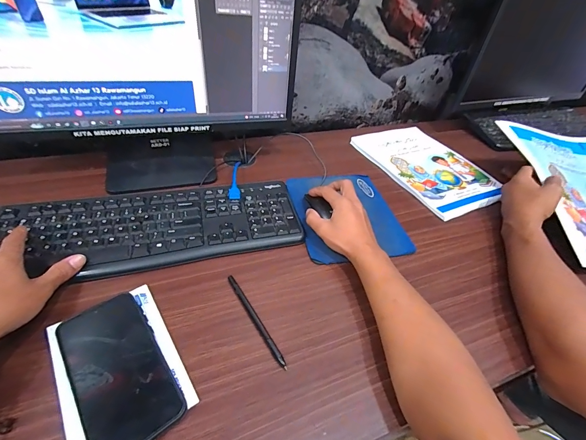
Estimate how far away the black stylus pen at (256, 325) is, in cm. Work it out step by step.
Edge pixels: (229, 276), (286, 369)
Real size parallel to the image plane ≈ 13.5 cm
Apparent size = sqrt((286 - 229)^2 + (369 - 276)^2) = 109 px
Focal length ≈ 300 px
Distance = focal length * real size / apparent size = 300 * 13.5 / 109 = 37.2 cm
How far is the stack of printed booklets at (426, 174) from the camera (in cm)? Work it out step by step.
Edge pixels: (350, 140), (499, 199)
Real size parallel to the image plane ≈ 35.5 cm
Apparent size = sqrt((499 - 350)^2 + (199 - 140)^2) = 160 px
Distance = focal length * real size / apparent size = 300 * 35.5 / 160 = 66.6 cm
